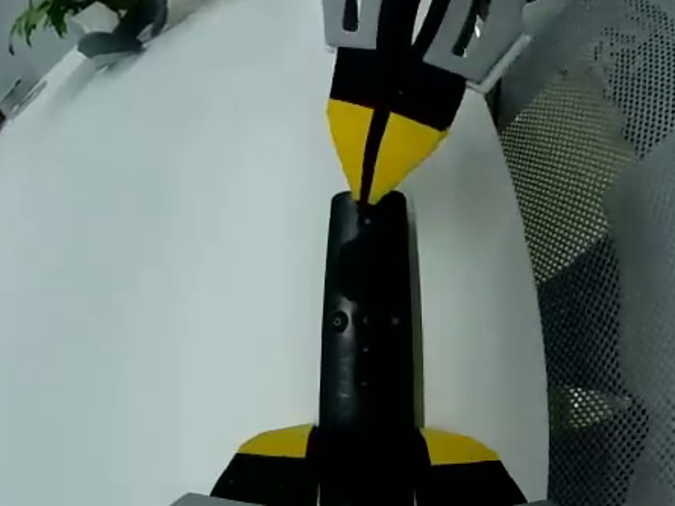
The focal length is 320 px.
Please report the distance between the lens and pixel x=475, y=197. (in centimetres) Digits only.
18
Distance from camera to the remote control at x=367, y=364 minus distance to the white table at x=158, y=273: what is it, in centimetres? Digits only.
-5
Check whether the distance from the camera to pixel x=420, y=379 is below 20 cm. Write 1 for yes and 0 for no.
1
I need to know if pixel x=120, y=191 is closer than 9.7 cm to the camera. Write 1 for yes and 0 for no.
0
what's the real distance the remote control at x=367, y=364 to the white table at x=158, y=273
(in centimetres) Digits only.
14
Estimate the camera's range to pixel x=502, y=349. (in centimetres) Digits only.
14
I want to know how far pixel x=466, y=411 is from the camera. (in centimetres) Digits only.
13
